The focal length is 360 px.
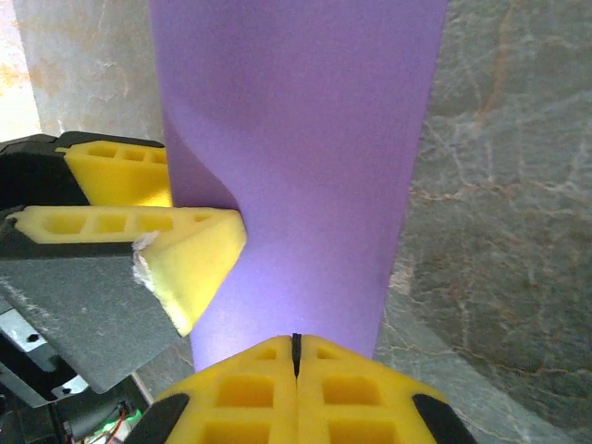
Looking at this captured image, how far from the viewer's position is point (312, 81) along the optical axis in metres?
0.10

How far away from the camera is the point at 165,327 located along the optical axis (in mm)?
108

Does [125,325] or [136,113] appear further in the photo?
[136,113]

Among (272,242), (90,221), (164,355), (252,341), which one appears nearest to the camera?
(90,221)

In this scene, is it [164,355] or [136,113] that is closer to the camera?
[136,113]

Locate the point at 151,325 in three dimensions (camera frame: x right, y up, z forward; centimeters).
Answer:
(-4.4, -3.1, 10.6)

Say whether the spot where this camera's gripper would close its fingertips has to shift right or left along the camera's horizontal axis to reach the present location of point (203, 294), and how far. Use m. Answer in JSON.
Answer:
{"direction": "left", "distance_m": 0.031}

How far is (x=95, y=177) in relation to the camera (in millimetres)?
140

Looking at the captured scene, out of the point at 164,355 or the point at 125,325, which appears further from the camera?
the point at 164,355

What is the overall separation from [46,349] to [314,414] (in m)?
0.10

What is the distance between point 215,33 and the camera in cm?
10.7

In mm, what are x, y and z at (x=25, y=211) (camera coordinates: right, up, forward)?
(-77, 2, 100)

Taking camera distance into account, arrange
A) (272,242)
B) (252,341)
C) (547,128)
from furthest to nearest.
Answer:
(252,341), (272,242), (547,128)

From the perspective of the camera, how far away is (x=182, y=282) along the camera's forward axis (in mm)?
104

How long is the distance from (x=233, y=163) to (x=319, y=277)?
4.7cm

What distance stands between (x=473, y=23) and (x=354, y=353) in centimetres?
7.3

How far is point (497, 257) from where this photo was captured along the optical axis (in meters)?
0.08

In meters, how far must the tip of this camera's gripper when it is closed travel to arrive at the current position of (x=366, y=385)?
0.03

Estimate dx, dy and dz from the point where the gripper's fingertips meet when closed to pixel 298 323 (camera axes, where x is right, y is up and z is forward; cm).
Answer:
(-0.1, -0.3, 3.9)

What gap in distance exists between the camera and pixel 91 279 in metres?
0.09

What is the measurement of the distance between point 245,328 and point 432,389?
9.8cm

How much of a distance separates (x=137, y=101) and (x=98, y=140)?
0.243 feet

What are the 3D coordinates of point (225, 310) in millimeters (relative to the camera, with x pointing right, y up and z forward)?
(-32, -39, 153)

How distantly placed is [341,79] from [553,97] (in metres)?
0.05

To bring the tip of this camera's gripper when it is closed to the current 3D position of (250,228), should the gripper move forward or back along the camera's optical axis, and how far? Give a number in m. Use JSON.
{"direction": "forward", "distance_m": 0.033}

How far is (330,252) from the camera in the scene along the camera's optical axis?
0.372ft

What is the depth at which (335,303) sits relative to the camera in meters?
0.12
